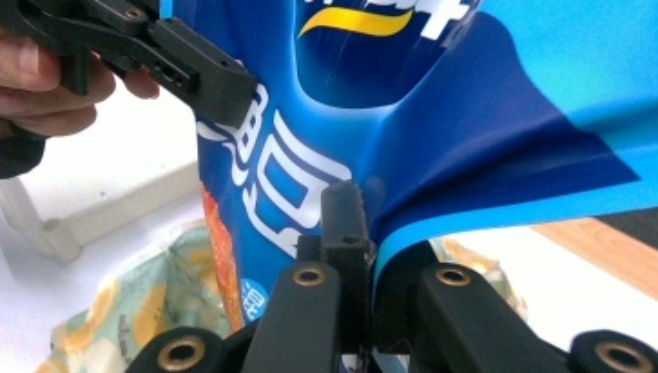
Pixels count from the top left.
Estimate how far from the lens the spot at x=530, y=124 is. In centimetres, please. 7.1 cm.
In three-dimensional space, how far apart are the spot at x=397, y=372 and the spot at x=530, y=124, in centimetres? 5.8 cm.
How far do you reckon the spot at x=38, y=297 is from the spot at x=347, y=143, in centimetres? 30.3 cm.
